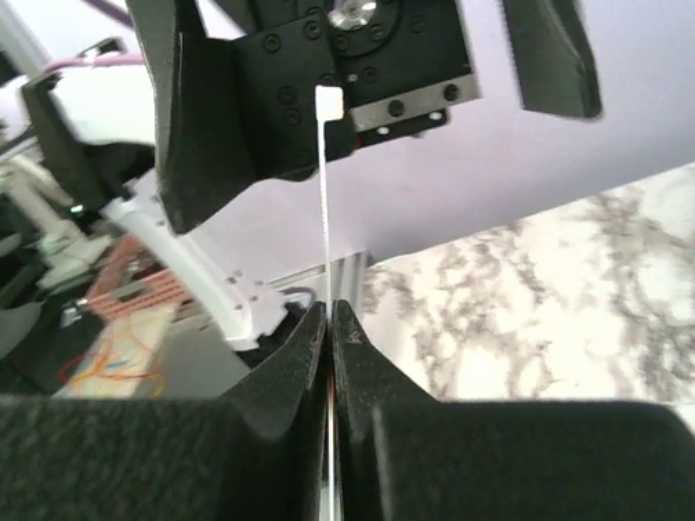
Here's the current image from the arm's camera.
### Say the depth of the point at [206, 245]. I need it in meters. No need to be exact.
0.53 meters

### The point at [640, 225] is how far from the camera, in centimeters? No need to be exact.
65 centimeters

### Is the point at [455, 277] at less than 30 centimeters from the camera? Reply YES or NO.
NO

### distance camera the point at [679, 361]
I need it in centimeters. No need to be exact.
49 centimeters

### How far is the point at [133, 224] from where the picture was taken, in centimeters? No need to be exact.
49 centimeters

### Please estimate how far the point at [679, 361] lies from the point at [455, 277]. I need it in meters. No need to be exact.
0.29 meters

